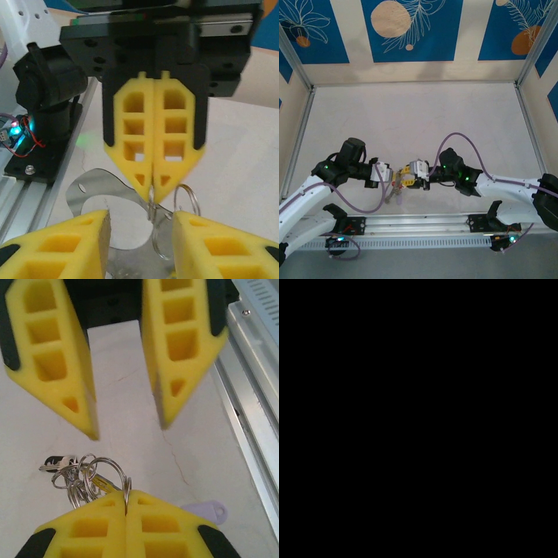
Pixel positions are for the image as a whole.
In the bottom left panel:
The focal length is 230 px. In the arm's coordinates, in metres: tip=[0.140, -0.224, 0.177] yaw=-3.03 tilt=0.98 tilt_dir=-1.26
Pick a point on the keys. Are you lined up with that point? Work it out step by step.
Keys: at (56, 464)
Going straight down, the gripper lands at: (174, 526)
Error right in the picture ≈ -0.141 m
Error up in the picture ≈ 0.076 m
Picture right, in the arm's axes = (cos(yaw), sin(yaw)) = (cos(-3.03), sin(-3.03)) = (-0.994, -0.111)
Picture up, in the arm's axes = (-sin(yaw), cos(yaw)) = (0.111, -0.994)
Move = error right × picture right + error up × picture up = -0.141 × (-0.994, -0.111) + 0.076 × (0.111, -0.994) = (0.149, -0.060) m
Target = tip + move = (0.140, -0.224) + (0.149, -0.060) = (0.289, -0.284) m
Length of the move = √(0.149² + (-0.060)²) = 0.161 m
Lined up (within 0.02 m)? 0.161 ≥ 0.02, so no
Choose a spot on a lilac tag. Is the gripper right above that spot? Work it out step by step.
Lilac tag: at (204, 509)
Going straight down, the gripper lands at: (174, 526)
Error right in the picture ≈ 0.033 m
Error up in the picture ≈ 0.013 m
Picture right, in the arm's axes = (cos(yaw), sin(yaw)) = (cos(-3.03), sin(-3.03)) = (-0.994, -0.111)
Picture up, in the arm's axes = (-sin(yaw), cos(yaw)) = (0.111, -0.994)
Move = error right × picture right + error up × picture up = 0.033 × (-0.994, -0.111) + 0.013 × (0.111, -0.994) = (-0.031, -0.017) m
Target = tip + move = (0.140, -0.224) + (-0.031, -0.017) = (0.109, -0.241) m
Length of the move = √((-0.031)² + (-0.017)²) = 0.035 m
Lined up (within 0.02 m)? 0.035 ≥ 0.02, so no
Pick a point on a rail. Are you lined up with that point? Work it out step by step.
Rail: at (269, 395)
Going straight down, the gripper lands at: (174, 526)
Error right in the picture ≈ 0.125 m
Error up in the picture ≈ 0.134 m
Picture right, in the arm's axes = (cos(yaw), sin(yaw)) = (cos(-3.03), sin(-3.03)) = (-0.994, -0.111)
Picture up, in the arm's axes = (-sin(yaw), cos(yaw)) = (0.111, -0.994)
Move = error right × picture right + error up × picture up = 0.125 × (-0.994, -0.111) + 0.134 × (0.111, -0.994) = (-0.109, -0.147) m
Target = tip + move = (0.140, -0.224) + (-0.109, -0.147) = (0.031, -0.371) m
Length of the move = √((-0.109)² + (-0.147)²) = 0.183 m
Lined up (within 0.02 m)? 0.183 ≥ 0.02, so no
